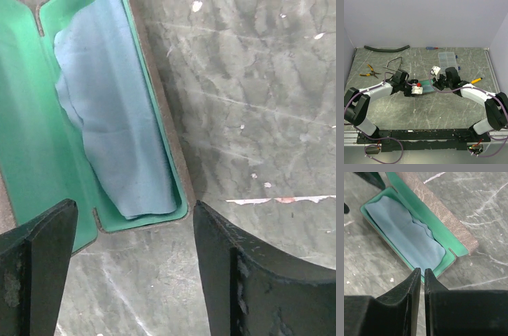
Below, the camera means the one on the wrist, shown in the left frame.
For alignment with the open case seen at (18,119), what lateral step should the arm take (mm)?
61 millimetres left.
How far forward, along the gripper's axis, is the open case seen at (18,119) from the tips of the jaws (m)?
0.038 metres.
